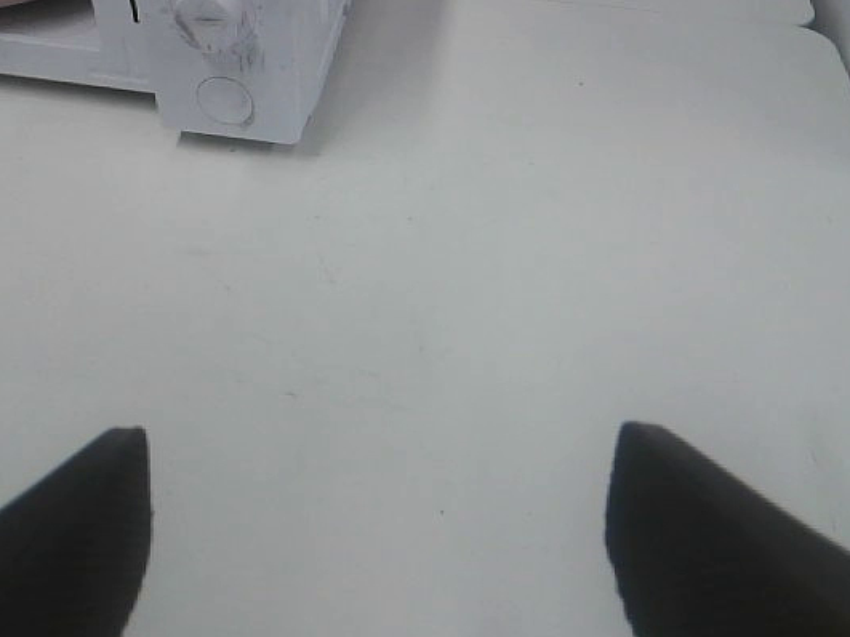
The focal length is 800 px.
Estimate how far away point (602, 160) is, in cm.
54.7
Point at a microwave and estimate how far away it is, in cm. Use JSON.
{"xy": [212, 16], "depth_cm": 43.9}
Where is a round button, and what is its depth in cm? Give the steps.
Pixel: (226, 101)
Edges: (197, 100), (252, 100)
Size in pixels = 252 - 197 = 55 px
True size: about 3.5 cm
Depth = focal length * true size / size in pixels = 800 * 3.5 / 55 = 50.9 cm
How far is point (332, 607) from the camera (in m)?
0.346
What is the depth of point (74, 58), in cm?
52.4
